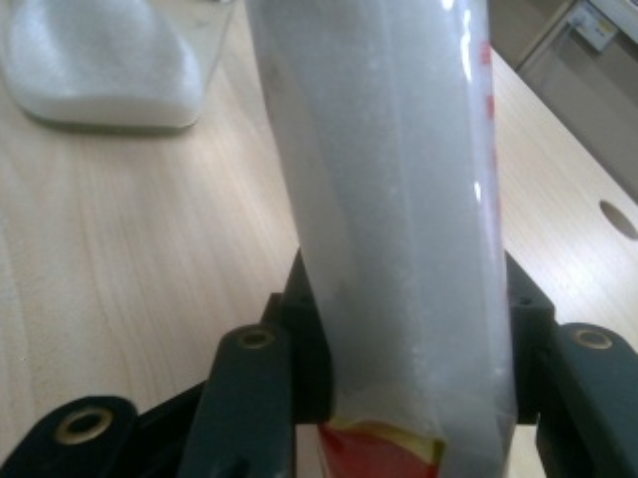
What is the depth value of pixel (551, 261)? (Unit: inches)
Approximately 10.9 in
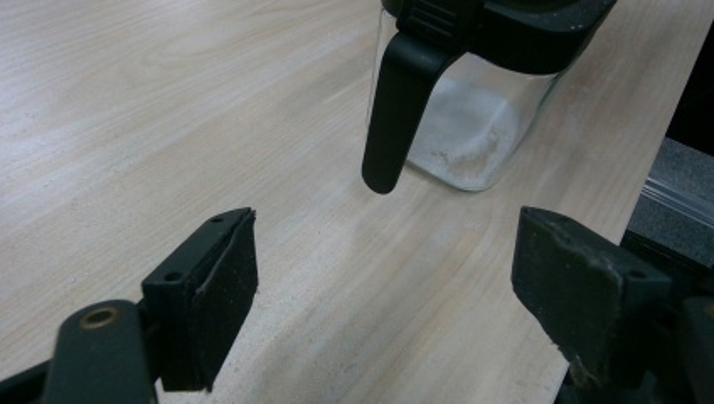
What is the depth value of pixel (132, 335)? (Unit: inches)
Approximately 2.3 in
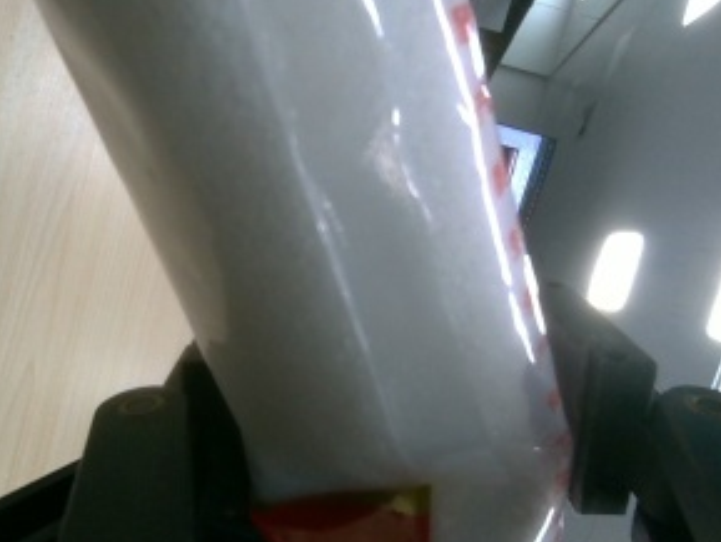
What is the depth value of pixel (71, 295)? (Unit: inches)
Approximately 9.1 in
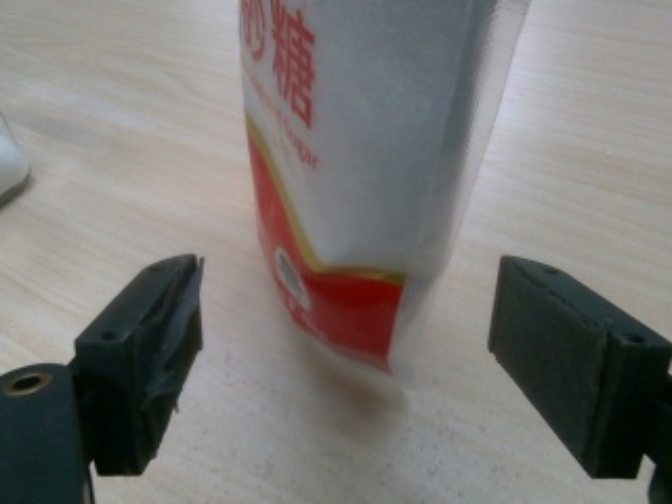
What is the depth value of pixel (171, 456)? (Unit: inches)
Approximately 5.7 in
